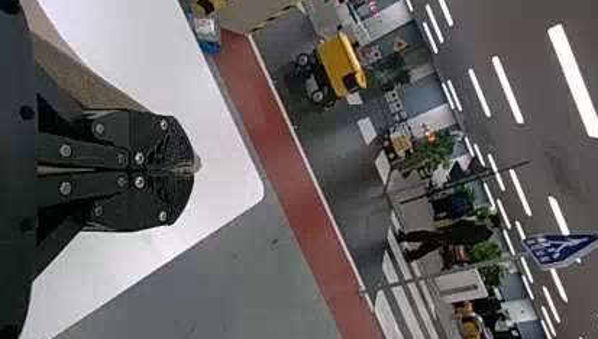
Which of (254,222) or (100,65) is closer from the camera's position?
(100,65)

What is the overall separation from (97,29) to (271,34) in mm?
3774

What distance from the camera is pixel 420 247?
6.185m

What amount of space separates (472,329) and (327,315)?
271.89 inches

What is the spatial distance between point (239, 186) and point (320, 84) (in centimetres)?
386.8

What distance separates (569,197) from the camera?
482.0cm

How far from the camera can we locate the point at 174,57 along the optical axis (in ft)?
1.947

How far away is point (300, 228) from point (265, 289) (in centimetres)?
79.5

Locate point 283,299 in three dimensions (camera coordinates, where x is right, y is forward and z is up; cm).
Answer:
(-10.3, 201.3, -83.0)

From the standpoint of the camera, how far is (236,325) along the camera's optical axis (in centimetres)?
157.9

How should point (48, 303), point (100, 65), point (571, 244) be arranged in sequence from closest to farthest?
point (48, 303), point (100, 65), point (571, 244)

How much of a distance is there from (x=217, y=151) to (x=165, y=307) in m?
0.984

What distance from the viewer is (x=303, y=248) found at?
252.5cm

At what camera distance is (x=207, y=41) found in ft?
7.228

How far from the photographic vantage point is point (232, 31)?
2839mm

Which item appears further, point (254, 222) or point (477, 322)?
point (477, 322)

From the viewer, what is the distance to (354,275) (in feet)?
10.807

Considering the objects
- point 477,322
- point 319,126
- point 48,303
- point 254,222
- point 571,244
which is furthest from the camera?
point 477,322

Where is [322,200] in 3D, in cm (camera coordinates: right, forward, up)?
(24.1, 329.6, -32.5)

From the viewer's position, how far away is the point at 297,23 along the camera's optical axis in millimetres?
5350

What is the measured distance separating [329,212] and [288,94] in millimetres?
1409

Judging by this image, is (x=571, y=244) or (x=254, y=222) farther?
(x=571, y=244)

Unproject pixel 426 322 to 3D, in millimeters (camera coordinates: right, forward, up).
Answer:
(2200, 5397, -2641)
